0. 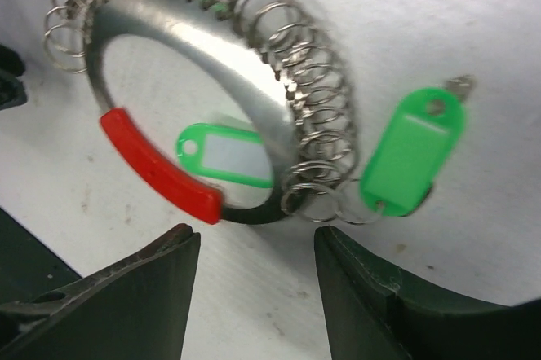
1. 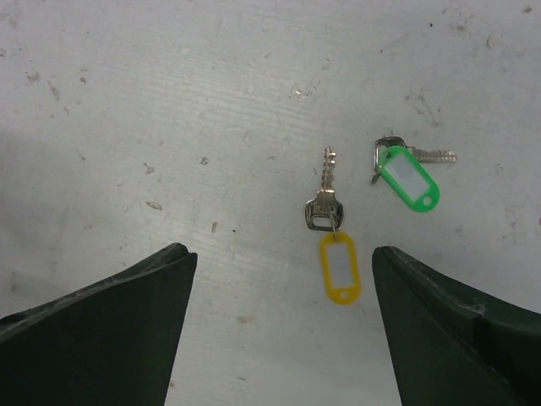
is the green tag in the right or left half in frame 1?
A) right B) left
A
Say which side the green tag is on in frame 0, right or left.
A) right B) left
A
